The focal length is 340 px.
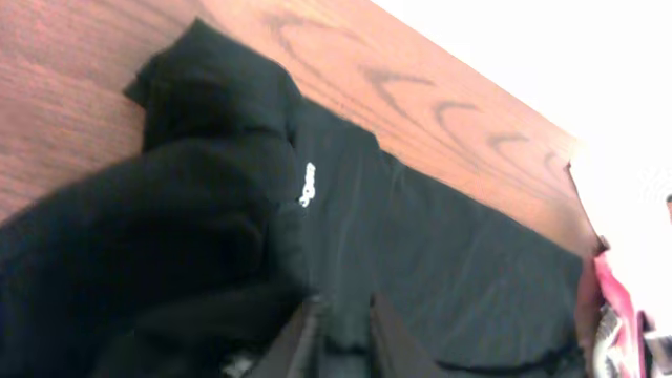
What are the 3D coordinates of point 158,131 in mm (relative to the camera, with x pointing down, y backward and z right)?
(-36, -211, -112)

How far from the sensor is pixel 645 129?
0.567 metres

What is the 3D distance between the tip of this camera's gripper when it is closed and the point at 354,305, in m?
0.182

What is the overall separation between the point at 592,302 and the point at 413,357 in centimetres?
57.2

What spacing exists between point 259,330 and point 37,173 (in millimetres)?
149

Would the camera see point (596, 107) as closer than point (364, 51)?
No

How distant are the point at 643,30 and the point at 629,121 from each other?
0.215m

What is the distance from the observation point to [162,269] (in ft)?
0.622

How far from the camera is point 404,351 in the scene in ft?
0.217

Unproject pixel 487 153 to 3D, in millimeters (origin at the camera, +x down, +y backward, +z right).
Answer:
(-45, -427, 187)

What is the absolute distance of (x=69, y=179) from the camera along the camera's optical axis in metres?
0.187

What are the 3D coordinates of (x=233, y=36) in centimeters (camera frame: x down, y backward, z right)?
(-12.1, -26.7, -8.2)

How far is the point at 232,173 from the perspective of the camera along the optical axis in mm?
209

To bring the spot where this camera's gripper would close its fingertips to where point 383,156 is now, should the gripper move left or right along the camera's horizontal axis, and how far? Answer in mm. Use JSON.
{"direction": "right", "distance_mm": 44}

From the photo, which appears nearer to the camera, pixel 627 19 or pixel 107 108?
pixel 107 108

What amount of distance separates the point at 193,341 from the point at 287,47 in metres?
0.235

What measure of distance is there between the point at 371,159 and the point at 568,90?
0.376 m

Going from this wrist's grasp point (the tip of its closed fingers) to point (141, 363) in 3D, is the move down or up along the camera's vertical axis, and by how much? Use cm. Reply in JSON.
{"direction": "down", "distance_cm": 5.8}

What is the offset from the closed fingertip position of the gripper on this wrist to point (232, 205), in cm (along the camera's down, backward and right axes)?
(-2.4, -11.4, -6.4)

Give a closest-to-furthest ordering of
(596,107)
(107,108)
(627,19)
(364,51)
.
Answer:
(107,108) → (364,51) → (627,19) → (596,107)

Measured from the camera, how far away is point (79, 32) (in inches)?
8.17

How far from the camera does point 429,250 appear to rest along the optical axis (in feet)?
1.082

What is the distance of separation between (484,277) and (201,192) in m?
0.304

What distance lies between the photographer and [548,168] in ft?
1.678

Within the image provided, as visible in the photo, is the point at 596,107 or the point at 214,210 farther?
the point at 596,107

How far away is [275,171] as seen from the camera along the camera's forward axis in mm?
226

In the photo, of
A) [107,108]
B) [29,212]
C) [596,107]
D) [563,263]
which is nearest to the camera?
[29,212]
